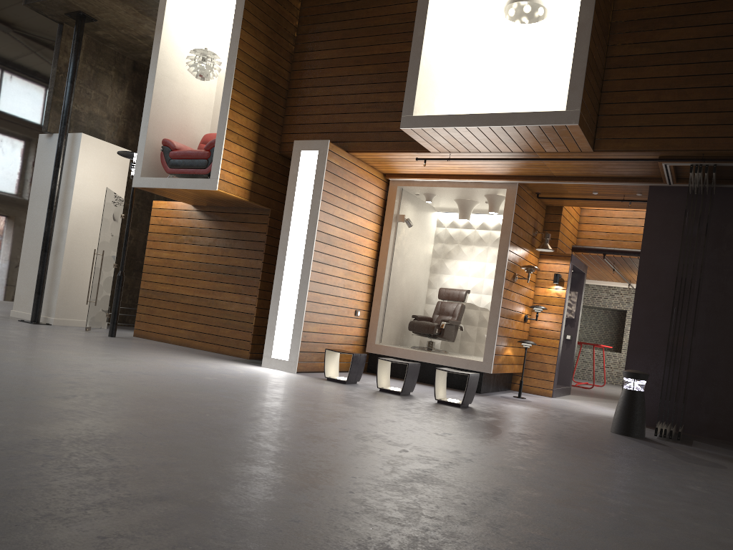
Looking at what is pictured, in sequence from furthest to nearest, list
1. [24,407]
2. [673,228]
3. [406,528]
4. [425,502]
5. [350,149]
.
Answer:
1. [350,149]
2. [673,228]
3. [24,407]
4. [425,502]
5. [406,528]

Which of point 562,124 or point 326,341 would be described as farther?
point 326,341

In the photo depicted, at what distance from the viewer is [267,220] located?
9.31 metres

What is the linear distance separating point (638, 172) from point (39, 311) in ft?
30.0

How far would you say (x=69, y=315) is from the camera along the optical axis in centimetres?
1066

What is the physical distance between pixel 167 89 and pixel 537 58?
5216mm

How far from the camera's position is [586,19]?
21.0 feet

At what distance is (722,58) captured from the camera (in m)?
6.61

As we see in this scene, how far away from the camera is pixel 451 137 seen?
7394 millimetres

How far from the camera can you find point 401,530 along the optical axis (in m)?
2.62

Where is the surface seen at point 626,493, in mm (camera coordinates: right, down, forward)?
(1605, 1154, 3912)

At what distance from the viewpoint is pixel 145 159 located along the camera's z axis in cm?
903

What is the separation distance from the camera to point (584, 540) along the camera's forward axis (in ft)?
9.32

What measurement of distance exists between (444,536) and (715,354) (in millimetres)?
6370

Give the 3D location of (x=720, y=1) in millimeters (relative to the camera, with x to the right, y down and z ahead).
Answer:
(3722, -3205, 6667)

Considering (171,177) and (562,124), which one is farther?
(171,177)

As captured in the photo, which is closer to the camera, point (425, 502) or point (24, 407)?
point (425, 502)

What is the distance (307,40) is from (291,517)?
8.18m

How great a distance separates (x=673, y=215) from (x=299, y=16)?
19.4 ft

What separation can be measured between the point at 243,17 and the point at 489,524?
24.9 ft

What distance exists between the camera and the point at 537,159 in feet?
24.7

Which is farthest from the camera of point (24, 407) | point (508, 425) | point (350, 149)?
point (350, 149)

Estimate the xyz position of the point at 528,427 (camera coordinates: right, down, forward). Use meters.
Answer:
(1.61, 1.19, 6.29)
